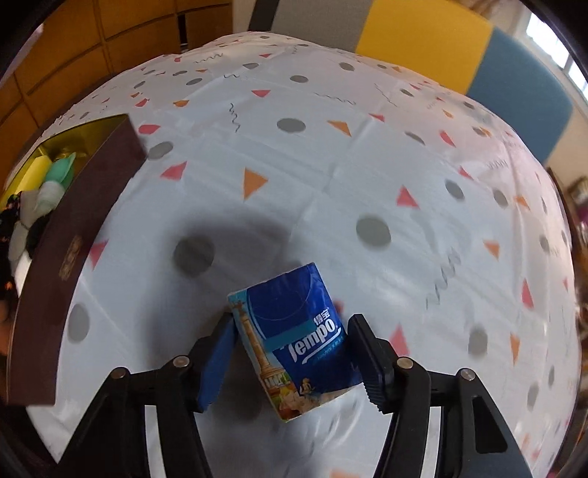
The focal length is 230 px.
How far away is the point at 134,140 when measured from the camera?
16.4 centimetres

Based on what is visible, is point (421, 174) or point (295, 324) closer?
point (295, 324)

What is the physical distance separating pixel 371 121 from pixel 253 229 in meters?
0.22

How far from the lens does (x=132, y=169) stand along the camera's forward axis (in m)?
0.18

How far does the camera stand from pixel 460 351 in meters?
0.13

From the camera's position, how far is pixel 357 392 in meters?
0.12

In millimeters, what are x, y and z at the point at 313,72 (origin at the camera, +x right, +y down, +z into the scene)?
(35, -305, 331)

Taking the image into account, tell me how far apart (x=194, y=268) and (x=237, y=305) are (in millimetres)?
56

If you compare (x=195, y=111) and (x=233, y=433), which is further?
(x=195, y=111)

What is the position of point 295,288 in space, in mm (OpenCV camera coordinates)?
(1, 23, 105)

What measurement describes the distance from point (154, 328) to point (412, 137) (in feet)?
1.13

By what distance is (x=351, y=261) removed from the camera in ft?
0.51

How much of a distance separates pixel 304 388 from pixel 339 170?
176 millimetres

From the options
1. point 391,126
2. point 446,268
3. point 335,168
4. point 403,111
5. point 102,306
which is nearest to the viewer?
point 102,306

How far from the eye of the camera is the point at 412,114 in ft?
0.98

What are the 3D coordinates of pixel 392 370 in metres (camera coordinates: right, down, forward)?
(0.036, 0.047, 0.067)

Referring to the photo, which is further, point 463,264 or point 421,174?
point 421,174

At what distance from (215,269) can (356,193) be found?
0.13m

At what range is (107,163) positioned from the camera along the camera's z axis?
0.450 feet

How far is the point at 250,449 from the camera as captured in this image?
9.0 cm

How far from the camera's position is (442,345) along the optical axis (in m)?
0.13

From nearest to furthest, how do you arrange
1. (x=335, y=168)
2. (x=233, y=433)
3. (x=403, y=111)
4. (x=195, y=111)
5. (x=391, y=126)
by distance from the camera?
(x=233, y=433) → (x=335, y=168) → (x=195, y=111) → (x=391, y=126) → (x=403, y=111)

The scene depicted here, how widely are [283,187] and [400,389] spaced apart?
0.16 metres
